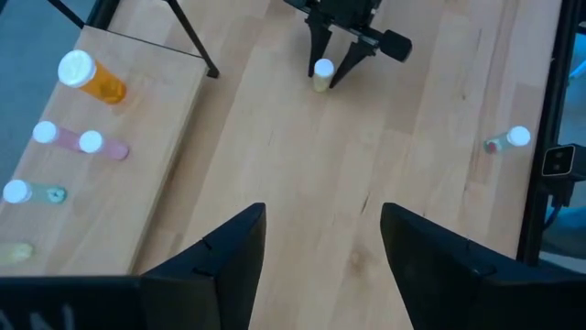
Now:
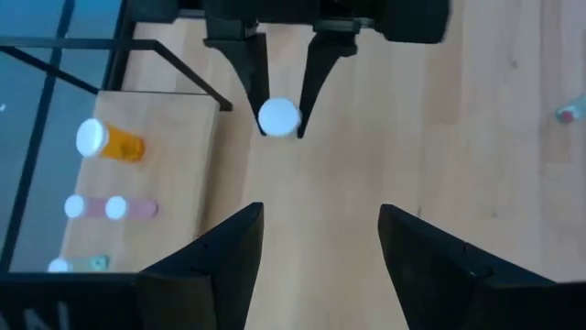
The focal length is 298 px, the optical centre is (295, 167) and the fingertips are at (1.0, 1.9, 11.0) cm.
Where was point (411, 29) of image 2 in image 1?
[390, 49]
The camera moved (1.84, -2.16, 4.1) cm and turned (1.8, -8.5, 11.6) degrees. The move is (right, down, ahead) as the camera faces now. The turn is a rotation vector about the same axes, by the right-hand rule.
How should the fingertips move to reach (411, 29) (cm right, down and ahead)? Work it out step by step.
In image 1: (390, 49)
Lens distortion: small
With the camera's turn undone = (390, 49) rotated by (-1.8, 8.5, -11.6) degrees = (413, 32)
Disparity in y = 32 - 29 = 3 px, too small to triangulate
Estimated depth ≈ 16.4 cm
Right of the camera ≈ 6.5 cm
Down from the camera ≈ -7.7 cm
From the fingertips = (right, down, depth) - fingertips = (6.5, -7.7, 16.4) - (1.0, 1.9, 11.0) = (5.5, -9.6, 5.4) cm
Is that point where the fingertips would close? no
